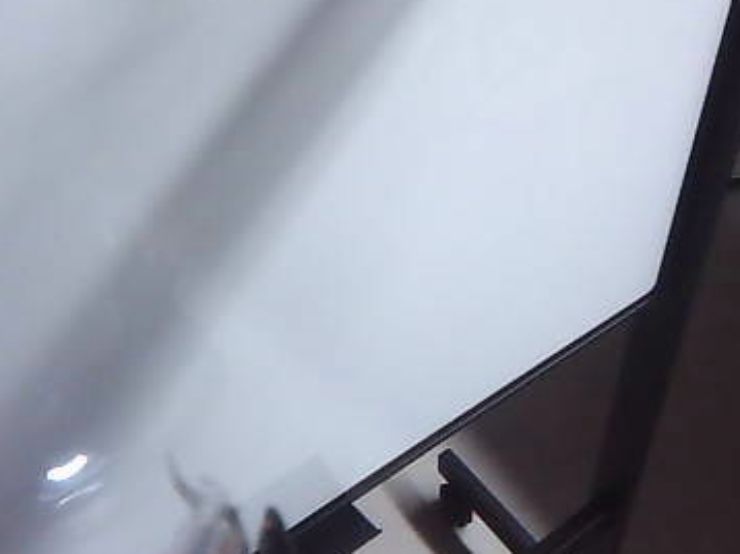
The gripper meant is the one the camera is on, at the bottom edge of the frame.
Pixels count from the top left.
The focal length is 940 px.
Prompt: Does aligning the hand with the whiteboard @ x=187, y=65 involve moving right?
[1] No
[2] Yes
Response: [1] No

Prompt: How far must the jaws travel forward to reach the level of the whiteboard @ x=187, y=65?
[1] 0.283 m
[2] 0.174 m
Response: [1] 0.283 m

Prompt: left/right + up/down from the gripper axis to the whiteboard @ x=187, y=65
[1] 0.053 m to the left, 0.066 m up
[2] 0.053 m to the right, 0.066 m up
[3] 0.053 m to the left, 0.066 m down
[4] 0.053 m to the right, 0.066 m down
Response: [3] 0.053 m to the left, 0.066 m down

